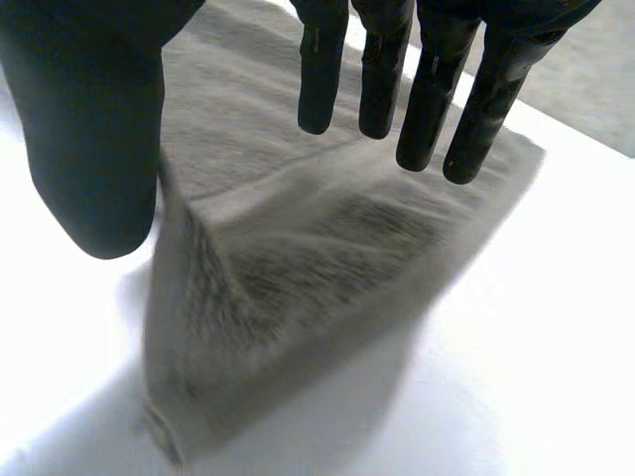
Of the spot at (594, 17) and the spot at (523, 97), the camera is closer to the spot at (594, 17).
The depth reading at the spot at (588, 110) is 53cm.
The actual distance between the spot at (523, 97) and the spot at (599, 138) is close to 12cm.
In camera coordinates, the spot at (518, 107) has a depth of 52cm.
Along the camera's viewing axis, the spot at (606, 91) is 51cm out.
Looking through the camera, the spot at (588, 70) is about 51cm away.
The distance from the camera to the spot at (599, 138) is 53cm.
